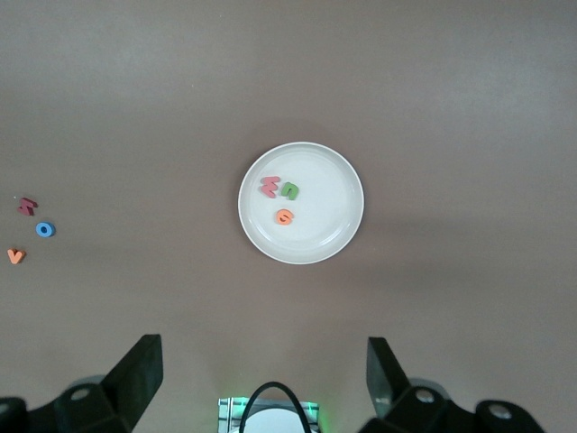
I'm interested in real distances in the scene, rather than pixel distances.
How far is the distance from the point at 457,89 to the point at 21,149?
684 millimetres

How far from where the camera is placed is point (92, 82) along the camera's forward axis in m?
0.517

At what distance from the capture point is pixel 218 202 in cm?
57.2

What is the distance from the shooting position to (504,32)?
0.515m

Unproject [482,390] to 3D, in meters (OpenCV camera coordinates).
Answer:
(0.380, 0.341, 0.684)

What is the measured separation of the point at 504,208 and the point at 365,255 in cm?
24.8

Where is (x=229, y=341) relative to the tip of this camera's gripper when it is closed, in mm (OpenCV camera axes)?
(-102, 168, 478)

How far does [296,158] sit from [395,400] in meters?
0.465

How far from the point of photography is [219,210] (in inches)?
22.67

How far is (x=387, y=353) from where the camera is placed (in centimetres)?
13.1

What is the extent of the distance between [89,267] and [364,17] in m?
0.596

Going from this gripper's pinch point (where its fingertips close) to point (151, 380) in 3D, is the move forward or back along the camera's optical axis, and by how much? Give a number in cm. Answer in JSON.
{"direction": "back", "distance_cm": 2.4}

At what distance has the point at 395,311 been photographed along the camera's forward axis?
0.633 metres

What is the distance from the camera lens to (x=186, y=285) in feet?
1.999

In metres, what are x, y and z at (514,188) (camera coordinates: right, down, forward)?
(0.374, -0.050, 0.579)

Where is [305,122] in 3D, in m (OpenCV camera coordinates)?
(0.022, -0.149, 0.542)

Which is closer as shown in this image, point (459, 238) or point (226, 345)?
point (459, 238)

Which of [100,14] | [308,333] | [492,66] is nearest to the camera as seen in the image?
[100,14]

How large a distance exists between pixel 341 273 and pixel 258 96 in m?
0.324

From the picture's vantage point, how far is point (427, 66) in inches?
20.66

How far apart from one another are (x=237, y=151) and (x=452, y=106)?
34.3cm

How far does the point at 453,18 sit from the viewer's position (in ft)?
1.667

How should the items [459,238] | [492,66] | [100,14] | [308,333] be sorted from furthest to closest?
[308,333] > [459,238] > [492,66] > [100,14]

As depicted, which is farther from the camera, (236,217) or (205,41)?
(236,217)

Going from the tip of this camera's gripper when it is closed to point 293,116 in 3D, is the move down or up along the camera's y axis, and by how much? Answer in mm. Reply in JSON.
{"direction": "up", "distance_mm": 216}

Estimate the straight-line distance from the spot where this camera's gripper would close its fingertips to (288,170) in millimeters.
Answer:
415

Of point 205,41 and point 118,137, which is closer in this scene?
point 205,41
